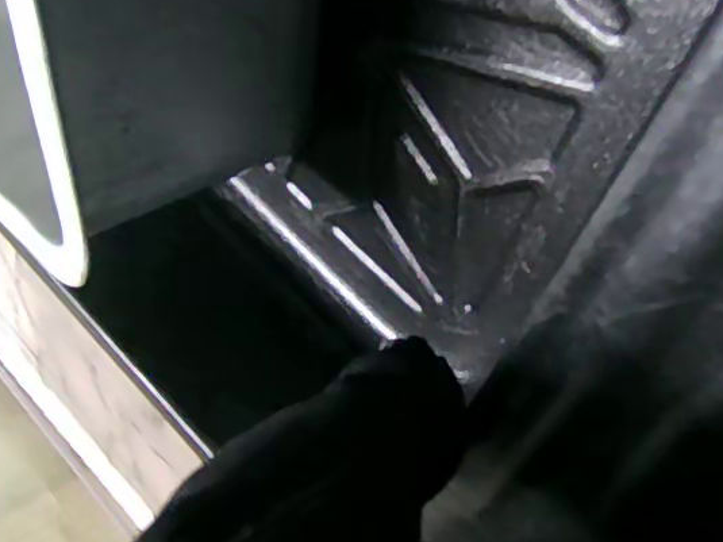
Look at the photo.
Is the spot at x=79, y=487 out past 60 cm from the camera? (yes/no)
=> Yes.
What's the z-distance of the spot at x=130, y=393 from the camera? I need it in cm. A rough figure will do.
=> 41 cm.
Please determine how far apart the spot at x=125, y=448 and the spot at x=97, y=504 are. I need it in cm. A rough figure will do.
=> 37 cm.
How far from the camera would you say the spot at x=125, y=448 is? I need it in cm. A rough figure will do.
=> 47 cm.
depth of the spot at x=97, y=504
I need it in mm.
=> 793 mm.
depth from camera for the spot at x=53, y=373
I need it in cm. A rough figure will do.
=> 51 cm.
